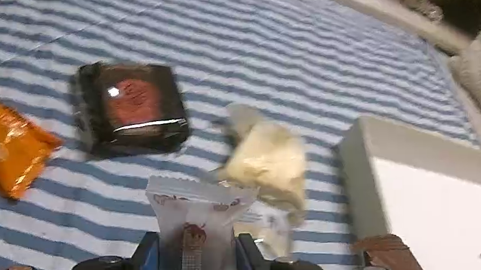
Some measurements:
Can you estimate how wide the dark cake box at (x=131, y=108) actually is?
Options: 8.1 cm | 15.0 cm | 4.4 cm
8.1 cm
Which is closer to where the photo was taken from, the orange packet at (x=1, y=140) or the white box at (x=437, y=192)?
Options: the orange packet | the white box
the orange packet
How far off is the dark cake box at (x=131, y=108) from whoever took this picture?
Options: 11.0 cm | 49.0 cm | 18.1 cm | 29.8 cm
29.8 cm
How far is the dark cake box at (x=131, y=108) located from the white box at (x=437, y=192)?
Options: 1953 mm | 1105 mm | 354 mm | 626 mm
354 mm
